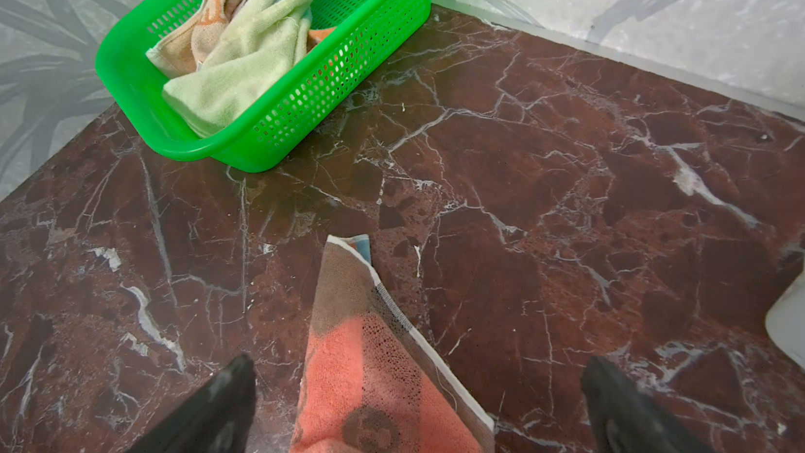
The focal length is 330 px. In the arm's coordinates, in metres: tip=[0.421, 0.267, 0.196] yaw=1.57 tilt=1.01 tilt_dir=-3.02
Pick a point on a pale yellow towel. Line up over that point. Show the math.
Pale yellow towel: at (264, 40)
Spot straight below the gripper: (456, 381)
Gap right in the image: about -0.197 m
Gap up in the image: about 0.323 m
Image right, in the arm's axes = (cos(yaw), sin(yaw)) = (cos(1.57), sin(1.57)) = (0.001, 1.000)
Image up, in the arm's axes = (-sin(yaw), cos(yaw)) = (-1.000, 0.001)
Move = gap right * image right + gap up * image up = -0.197 * (0.001, 1.000) + 0.323 * (-1.000, 0.001) = (-0.323, -0.197) m
New position = tip + move = (0.421, 0.267) + (-0.323, -0.197) = (0.098, 0.070) m
Length of the move = sqrt((-0.323)^2 + (-0.197)^2) = 0.378 m
Lined up to begin with (within 0.02 m)? 0.378 >= 0.02, so no
